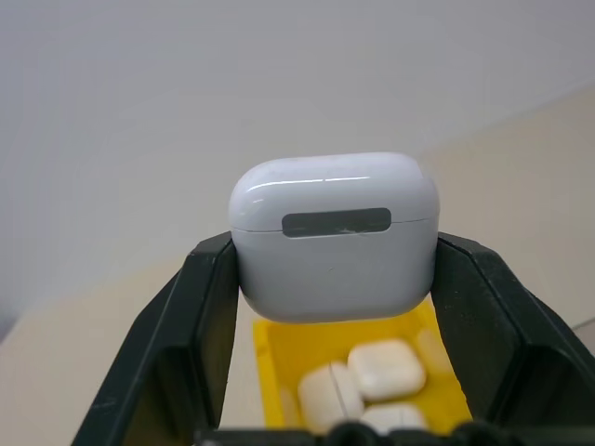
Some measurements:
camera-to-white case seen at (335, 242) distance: 3 in.
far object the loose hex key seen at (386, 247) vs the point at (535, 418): Not in the image.
